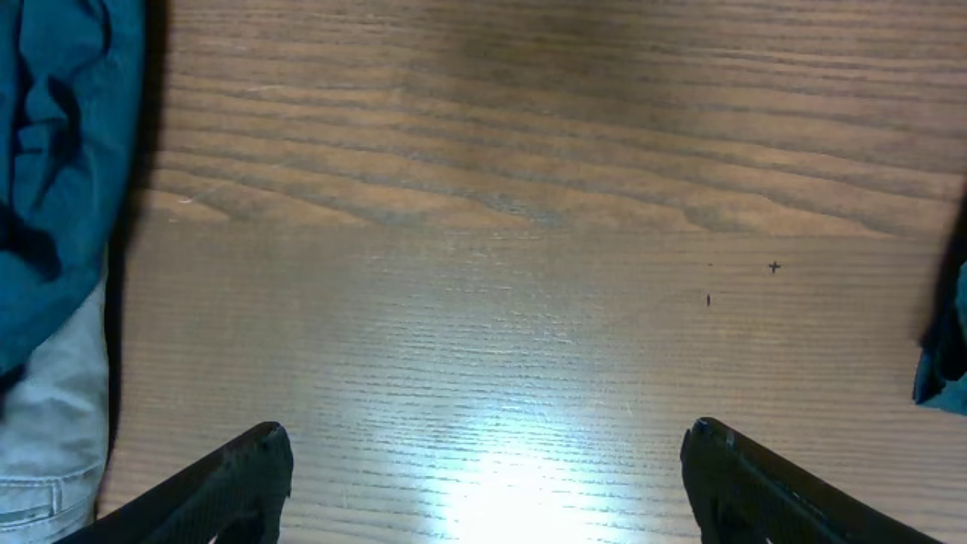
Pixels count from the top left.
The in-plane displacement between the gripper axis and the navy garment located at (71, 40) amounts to 19.3 centimetres left and 7.0 centimetres up.
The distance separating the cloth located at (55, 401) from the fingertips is 26.1 centimetres.
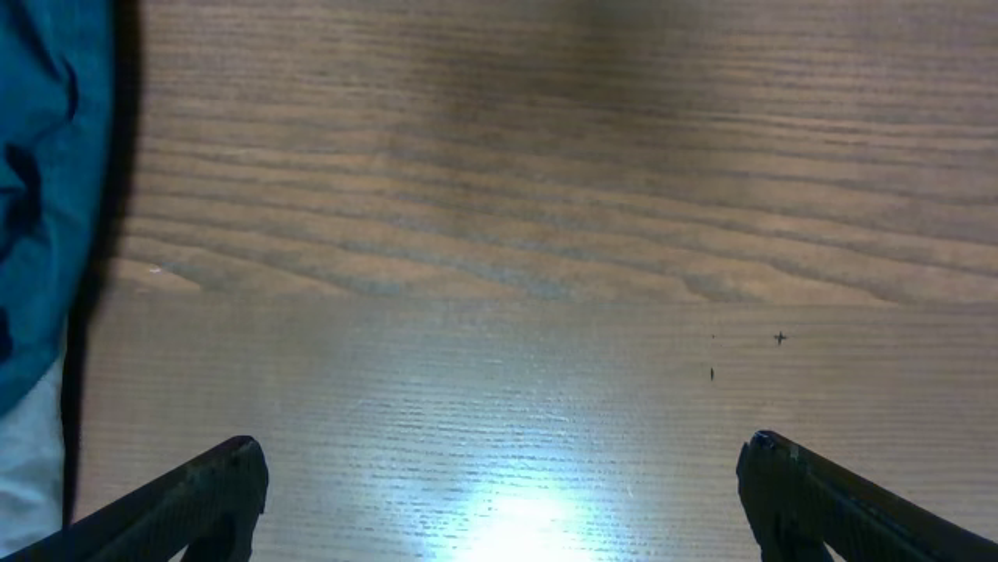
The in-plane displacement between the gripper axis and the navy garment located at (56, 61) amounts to 19.7 centimetres left and 6.2 centimetres up.
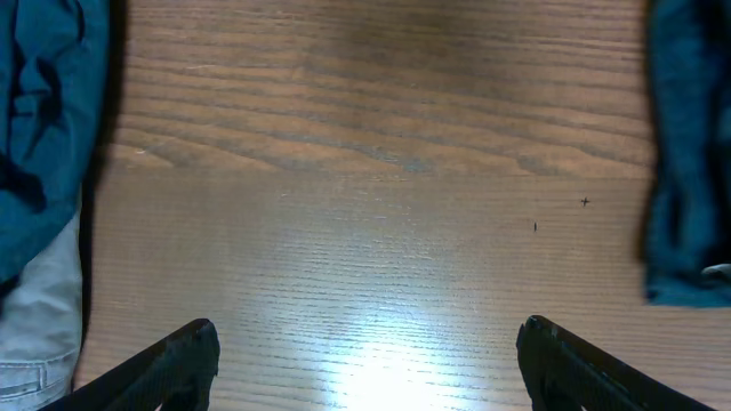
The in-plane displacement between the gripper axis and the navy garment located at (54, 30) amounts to 19.3 centimetres left and 7.0 centimetres up.
